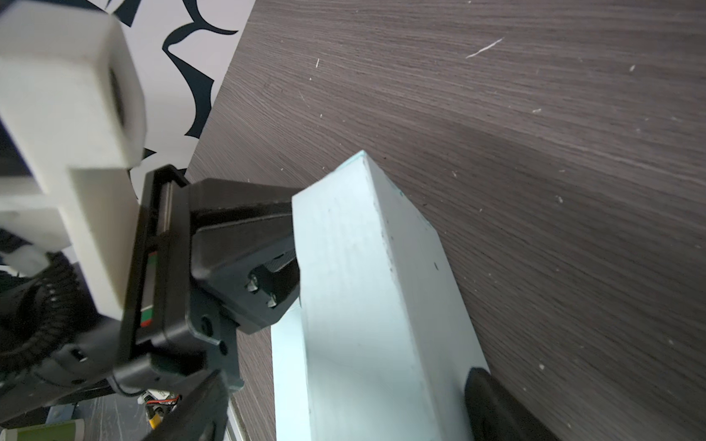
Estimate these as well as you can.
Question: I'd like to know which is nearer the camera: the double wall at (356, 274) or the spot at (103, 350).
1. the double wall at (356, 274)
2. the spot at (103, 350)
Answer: 1

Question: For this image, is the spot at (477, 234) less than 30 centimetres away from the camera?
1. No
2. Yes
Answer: 2

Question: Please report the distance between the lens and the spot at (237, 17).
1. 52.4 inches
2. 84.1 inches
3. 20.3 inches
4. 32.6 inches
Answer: 3

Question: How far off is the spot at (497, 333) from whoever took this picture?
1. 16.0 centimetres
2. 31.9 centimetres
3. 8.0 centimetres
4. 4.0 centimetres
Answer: 1

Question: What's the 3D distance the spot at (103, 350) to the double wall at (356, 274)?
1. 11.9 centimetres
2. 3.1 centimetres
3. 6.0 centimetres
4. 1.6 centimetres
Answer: 1

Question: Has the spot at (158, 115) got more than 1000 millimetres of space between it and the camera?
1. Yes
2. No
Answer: 2

